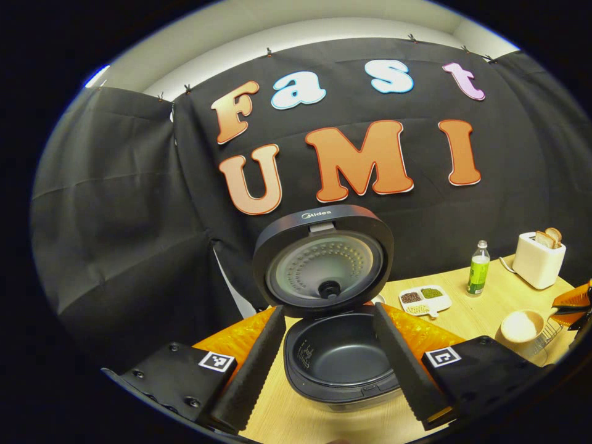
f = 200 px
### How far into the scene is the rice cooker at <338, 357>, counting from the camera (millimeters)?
321 millimeters

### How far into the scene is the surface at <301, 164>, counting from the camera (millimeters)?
725 millimeters

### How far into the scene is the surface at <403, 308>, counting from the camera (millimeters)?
479 millimeters

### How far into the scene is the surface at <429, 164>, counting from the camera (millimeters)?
547 millimeters

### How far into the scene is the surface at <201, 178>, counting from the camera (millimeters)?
935 millimeters

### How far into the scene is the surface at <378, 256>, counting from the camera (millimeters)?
296 millimeters

